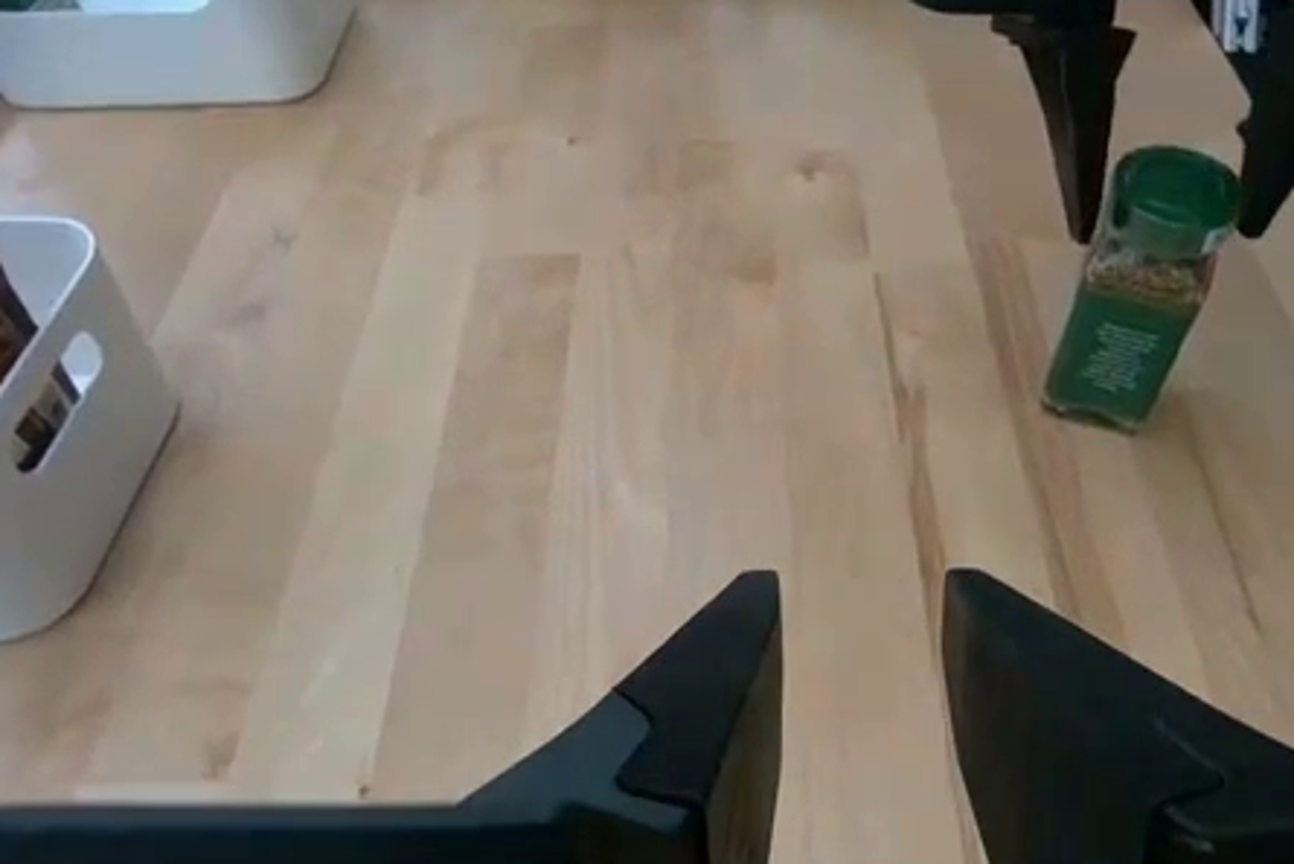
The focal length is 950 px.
The green-lidded jar at x=1170, y=219 is roughly 4.1 cm across.
The z-distance from the camera to the green-lidded jar at x=1170, y=219 is 31.1 cm.
At full length, the green-lidded jar at x=1170, y=219 measures close to 10.9 cm.
